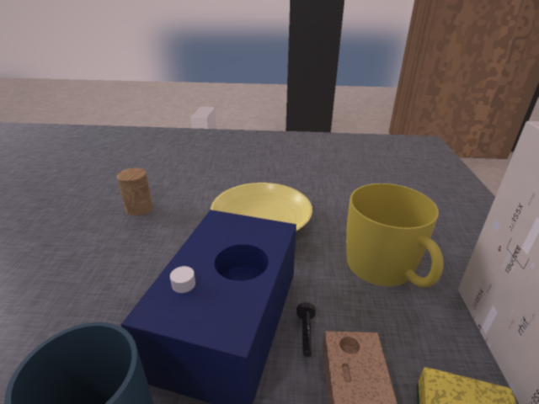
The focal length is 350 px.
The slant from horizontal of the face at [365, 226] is 89 deg.
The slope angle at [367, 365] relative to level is 0 deg.
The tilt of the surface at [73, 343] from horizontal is 90 deg.
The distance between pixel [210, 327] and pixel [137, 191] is 290 mm.
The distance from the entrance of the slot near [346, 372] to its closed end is 3 mm.
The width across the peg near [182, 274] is 19 mm.
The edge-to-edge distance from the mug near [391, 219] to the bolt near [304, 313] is 76 mm.
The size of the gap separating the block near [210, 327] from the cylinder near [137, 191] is 150 mm.
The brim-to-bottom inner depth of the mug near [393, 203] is 79 mm.
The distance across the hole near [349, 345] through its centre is 17 mm.
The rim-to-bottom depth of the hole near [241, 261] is 28 mm.
